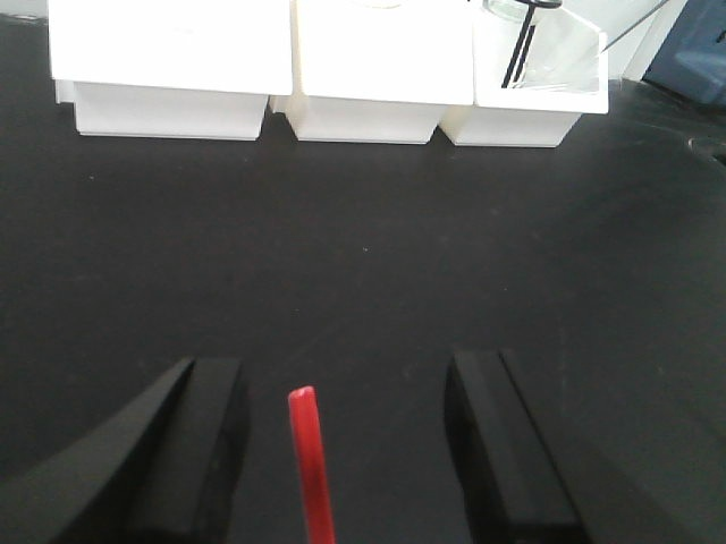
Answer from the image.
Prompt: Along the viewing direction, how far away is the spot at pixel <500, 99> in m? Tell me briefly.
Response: Approximately 0.487 m.

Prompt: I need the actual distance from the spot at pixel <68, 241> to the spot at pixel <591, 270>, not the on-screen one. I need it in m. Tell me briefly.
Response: It's about 0.361 m.

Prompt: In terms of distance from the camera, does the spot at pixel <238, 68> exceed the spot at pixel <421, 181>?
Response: no

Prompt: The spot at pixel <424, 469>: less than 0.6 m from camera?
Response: yes

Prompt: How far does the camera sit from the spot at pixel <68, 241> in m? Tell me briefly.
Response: Maybe 0.320 m.

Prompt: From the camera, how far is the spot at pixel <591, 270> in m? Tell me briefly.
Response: Depth: 0.429 m.

